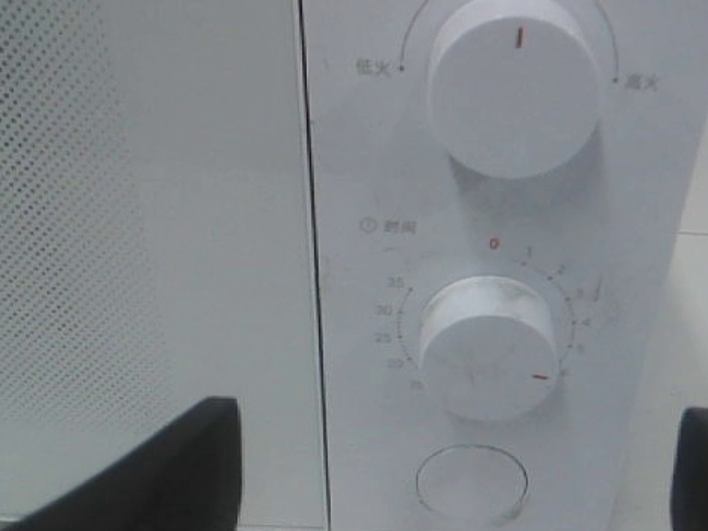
> If the round button at (471, 485) stays put, does the power knob at (514, 84) need a nudge closer to the camera or farther from the camera to meet it? Format: JSON
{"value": "farther"}
> Does a forward move of 3 cm leave the gripper's fingertips short of the timer knob at (489, 348)? Format: JSON
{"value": true}
> On the screen, to get to the power knob at (514, 84), which vertical direction does the round button at (471, 485) need to take? Format: JSON
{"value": "up"}
> Please indicate whether the robot's gripper is to the left or right of the power knob at (514, 84) in the image. Format: JSON
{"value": "left"}
> If the gripper kept going straight, would its path pass the timer knob at (489, 348) more than 0.8 cm away? Format: JSON
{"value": true}
